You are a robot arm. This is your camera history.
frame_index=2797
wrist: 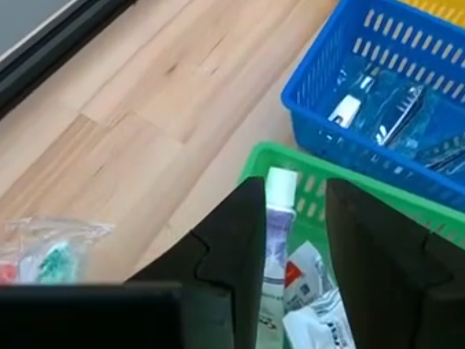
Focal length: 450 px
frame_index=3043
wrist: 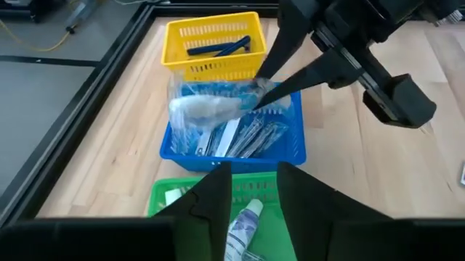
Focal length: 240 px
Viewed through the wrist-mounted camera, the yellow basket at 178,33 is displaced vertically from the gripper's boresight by 8.0 cm up.
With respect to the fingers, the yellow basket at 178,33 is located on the left.
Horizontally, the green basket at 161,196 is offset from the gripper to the left.
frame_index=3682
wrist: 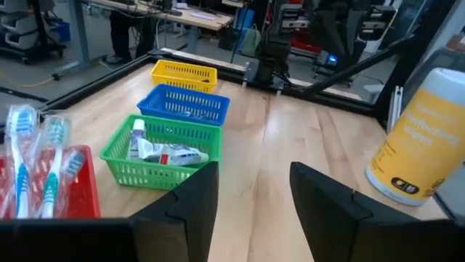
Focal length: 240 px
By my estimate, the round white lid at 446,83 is 32.6 cm from the camera.
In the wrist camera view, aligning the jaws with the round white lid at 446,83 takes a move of 28.6 cm to the right and 1.0 cm up.
